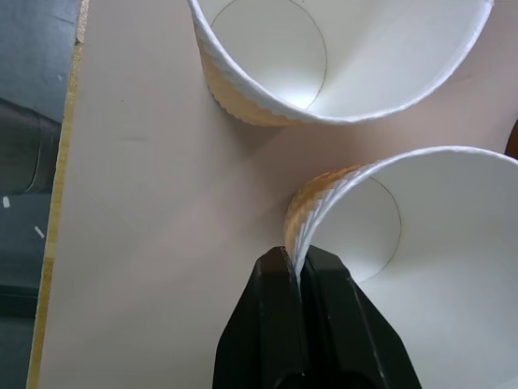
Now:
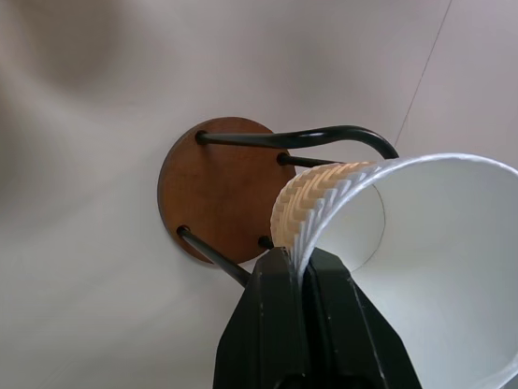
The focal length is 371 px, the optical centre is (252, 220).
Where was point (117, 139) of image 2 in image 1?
[433, 115]
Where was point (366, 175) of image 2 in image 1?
moved
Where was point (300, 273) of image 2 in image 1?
on the gripper
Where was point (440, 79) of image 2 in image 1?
out of view
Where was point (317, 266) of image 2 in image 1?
on the gripper
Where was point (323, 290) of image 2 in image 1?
on the gripper
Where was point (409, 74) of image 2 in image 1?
out of view
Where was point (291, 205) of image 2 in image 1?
moved
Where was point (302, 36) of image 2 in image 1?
out of view
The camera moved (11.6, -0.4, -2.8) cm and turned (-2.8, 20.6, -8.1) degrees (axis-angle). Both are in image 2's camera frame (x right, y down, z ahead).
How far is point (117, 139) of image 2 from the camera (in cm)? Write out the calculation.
Same point in image 1: (433, 115)
Lens distortion: small
Corrected for the turn = (433, 115) rotated by (2.8, -20.6, 8.1) degrees = (301, 122)
Disparity in x = 301 - 117 = 184 px
Pixels from centre = 301 - 252 = 49 px
Depth = (focal length · move right - pixels from centre · move ahead) / disparity = (371 · 11.6 - 49 · (-2.8)) / 184 = (4303.6 - (-137.2)) / 184 = 4440.8 / 184 = 24.1 cm
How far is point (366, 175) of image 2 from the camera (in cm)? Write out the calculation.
Same point in image 1: it moved, so can't triangulate
Depth by eye ≈ 8.2 cm
